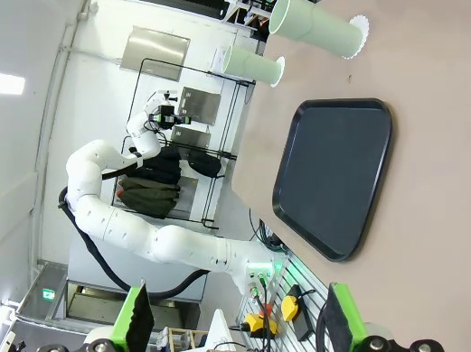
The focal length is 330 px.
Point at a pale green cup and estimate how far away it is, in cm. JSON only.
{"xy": [297, 21], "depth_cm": 48.2}
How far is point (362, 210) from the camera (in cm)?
46.5
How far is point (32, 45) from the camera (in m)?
2.753
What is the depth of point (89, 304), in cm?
451.2
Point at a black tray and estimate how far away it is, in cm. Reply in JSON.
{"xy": [338, 141], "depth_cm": 55.9}
